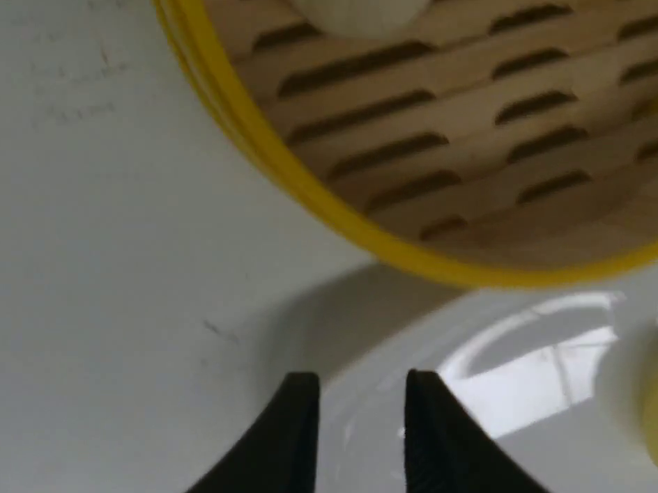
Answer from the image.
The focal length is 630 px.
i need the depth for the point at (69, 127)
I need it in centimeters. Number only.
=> 20.5
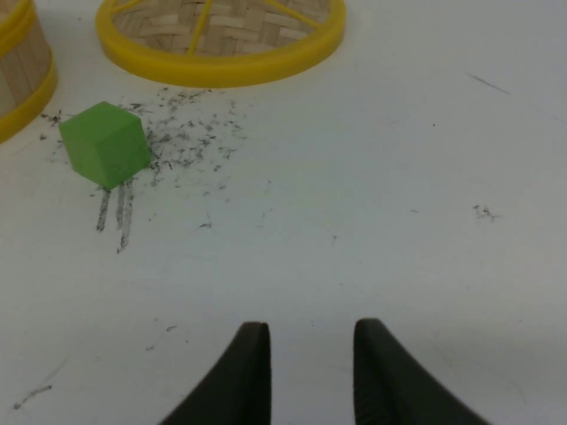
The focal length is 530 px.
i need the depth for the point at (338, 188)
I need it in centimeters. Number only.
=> 32.4
